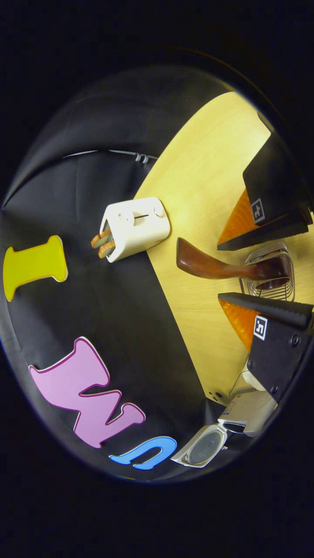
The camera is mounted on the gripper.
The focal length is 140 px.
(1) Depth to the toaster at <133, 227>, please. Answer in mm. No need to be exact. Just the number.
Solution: 268
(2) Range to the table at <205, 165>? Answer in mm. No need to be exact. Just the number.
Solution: 192
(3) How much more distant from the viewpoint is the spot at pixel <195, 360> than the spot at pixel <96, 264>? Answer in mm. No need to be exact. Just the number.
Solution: 124
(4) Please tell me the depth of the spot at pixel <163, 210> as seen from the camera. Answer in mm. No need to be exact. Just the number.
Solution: 319
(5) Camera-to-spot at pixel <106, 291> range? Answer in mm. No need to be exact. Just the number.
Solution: 364
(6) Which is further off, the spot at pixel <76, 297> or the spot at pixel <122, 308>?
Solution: spot at pixel <122, 308>
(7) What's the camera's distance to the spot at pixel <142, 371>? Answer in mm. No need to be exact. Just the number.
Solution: 349
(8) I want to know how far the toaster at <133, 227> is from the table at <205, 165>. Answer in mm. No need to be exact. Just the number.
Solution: 212
